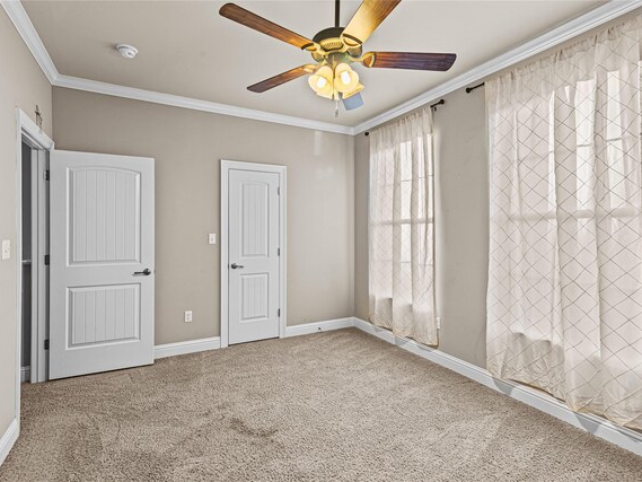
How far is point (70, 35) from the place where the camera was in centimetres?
270

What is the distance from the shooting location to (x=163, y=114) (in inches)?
153

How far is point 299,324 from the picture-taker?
4.73m

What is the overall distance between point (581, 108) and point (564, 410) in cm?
205

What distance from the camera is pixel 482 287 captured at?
3244 millimetres

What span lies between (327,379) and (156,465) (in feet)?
5.20

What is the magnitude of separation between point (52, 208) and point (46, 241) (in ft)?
0.98

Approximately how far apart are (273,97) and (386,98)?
1.20 m

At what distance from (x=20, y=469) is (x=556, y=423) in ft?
11.0

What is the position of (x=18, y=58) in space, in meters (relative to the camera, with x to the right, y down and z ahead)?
(-2.04, -1.23, 2.49)

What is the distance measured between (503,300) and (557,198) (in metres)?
0.90

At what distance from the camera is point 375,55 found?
199cm

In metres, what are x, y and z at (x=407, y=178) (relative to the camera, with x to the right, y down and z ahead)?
(0.94, -0.68, 4.05)

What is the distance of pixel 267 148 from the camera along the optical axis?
450cm

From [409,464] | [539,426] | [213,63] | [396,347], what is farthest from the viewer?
[396,347]

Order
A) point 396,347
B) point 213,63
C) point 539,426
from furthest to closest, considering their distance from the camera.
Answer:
point 396,347, point 213,63, point 539,426

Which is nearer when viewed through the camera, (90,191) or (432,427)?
(432,427)

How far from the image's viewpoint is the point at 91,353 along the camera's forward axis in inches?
136

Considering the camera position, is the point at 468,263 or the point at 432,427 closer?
the point at 432,427

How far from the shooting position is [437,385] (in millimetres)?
3199

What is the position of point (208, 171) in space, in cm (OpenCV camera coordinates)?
(-126, -78, 413)

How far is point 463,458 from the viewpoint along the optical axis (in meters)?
2.20

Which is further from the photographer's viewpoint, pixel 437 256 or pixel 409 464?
pixel 437 256
